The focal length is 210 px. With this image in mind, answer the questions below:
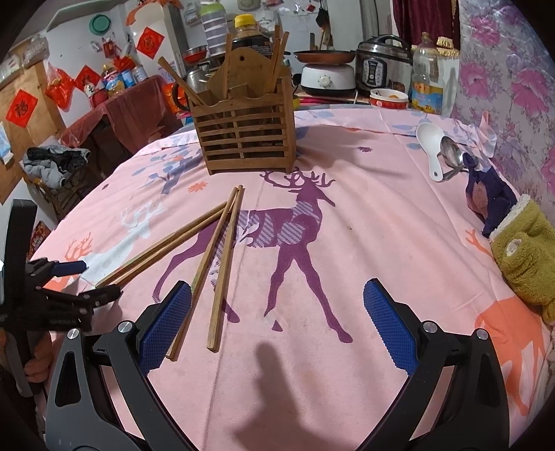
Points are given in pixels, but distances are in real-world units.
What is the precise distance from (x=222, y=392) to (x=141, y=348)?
0.088 meters

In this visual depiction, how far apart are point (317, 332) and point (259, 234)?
0.114 m

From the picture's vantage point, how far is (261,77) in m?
0.274

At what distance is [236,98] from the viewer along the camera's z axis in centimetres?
25.3

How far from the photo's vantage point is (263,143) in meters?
0.293

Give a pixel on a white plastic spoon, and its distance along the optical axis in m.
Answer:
(432, 146), 0.311 m

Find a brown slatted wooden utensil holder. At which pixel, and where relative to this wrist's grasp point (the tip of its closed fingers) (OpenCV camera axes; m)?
[243,139], offset (-0.052, -0.156, 0.162)

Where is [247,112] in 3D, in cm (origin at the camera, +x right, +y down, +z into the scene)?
(-4.2, -15.0, 26.4)

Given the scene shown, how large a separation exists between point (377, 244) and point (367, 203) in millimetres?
60

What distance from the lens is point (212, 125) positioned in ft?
0.944

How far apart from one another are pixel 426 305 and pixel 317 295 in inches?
3.55

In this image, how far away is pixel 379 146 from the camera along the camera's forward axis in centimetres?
33.3

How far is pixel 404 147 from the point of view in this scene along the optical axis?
0.326 m

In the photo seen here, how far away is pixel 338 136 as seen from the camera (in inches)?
14.93

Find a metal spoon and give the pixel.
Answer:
(451, 153)

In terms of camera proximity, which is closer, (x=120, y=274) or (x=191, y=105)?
(x=120, y=274)

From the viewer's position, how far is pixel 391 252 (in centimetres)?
17.1

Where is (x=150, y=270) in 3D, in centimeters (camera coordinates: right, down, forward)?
(-13.7, 5.3, 19.5)

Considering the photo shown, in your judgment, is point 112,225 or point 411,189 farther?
point 112,225
